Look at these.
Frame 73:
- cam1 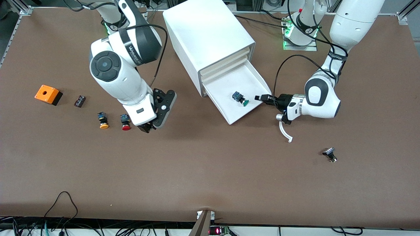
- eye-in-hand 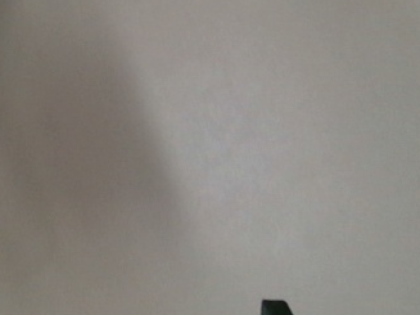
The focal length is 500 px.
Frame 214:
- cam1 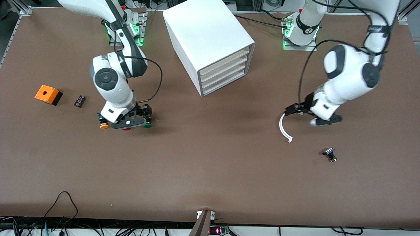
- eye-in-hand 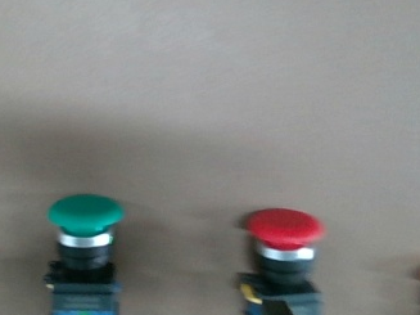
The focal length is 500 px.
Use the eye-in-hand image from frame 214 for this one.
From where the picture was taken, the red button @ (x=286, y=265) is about 27.0 cm away.
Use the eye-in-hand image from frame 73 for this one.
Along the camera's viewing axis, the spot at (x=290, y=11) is 43.2 cm out.
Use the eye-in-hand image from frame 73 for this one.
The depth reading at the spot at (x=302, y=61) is 43.7 cm.
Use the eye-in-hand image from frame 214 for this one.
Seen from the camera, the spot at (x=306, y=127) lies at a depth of 29.1 cm.
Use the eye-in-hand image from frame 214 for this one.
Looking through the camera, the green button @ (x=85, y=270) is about 25.5 cm away.
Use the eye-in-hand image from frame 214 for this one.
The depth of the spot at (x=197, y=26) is 26.9 cm.
